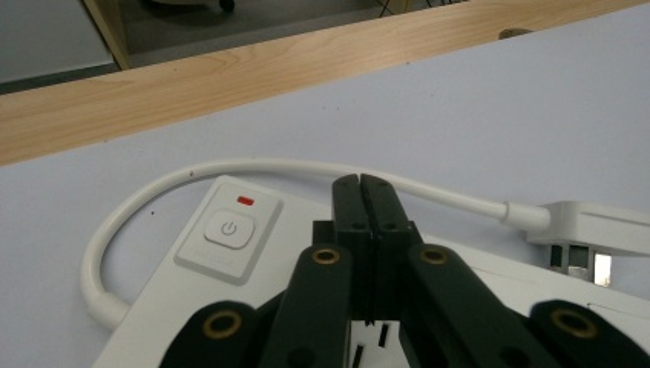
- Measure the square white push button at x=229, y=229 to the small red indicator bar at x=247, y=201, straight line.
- 1.4 centimetres
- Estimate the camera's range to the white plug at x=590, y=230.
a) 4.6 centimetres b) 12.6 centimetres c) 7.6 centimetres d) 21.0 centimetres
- b) 12.6 centimetres
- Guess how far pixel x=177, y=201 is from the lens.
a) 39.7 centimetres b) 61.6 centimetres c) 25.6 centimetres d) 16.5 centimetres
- d) 16.5 centimetres
